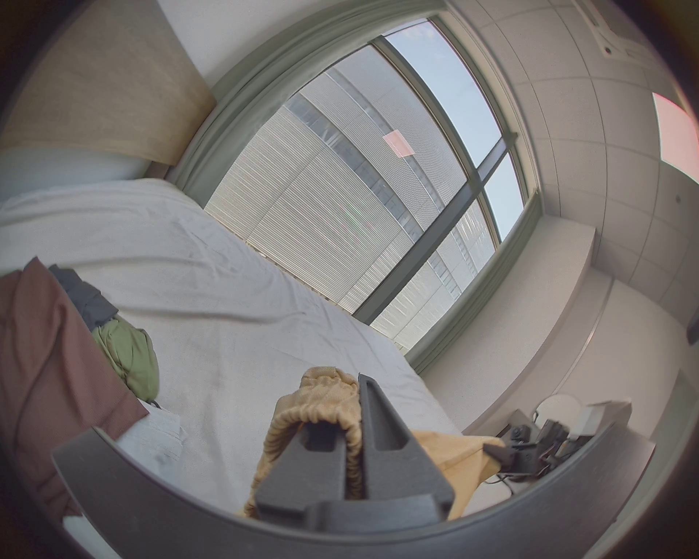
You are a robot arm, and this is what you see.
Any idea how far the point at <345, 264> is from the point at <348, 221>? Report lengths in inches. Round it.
12
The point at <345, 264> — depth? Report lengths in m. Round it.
1.35
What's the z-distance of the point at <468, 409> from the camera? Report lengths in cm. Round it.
141
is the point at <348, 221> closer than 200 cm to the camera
Yes.
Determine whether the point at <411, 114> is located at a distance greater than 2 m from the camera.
No.
